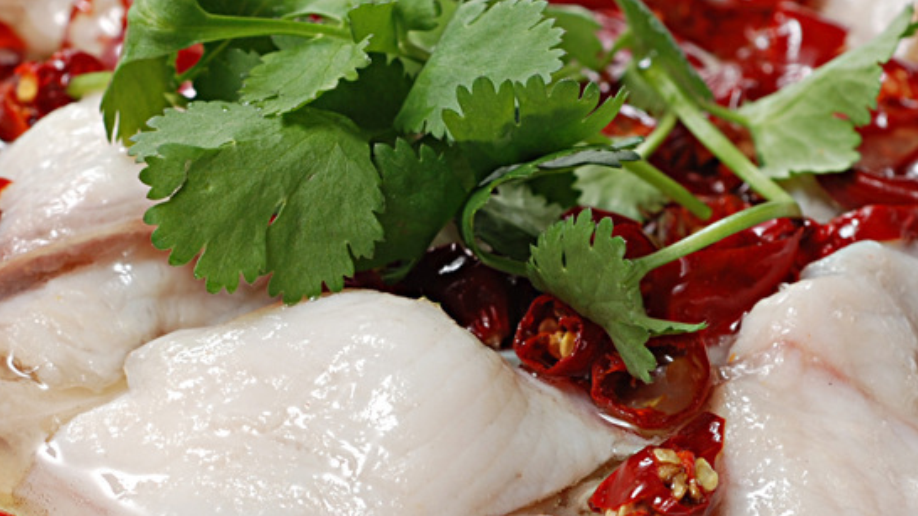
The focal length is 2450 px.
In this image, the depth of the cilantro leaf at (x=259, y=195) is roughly 0.270 m.
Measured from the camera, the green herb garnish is 0.271 m away.
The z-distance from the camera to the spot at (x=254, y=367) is 0.272 m.
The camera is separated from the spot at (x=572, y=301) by 0.280 m.
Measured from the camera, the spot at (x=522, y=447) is 0.271 m away.
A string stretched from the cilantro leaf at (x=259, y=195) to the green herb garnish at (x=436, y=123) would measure 0.021 m.
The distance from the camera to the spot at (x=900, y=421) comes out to 0.276 m.
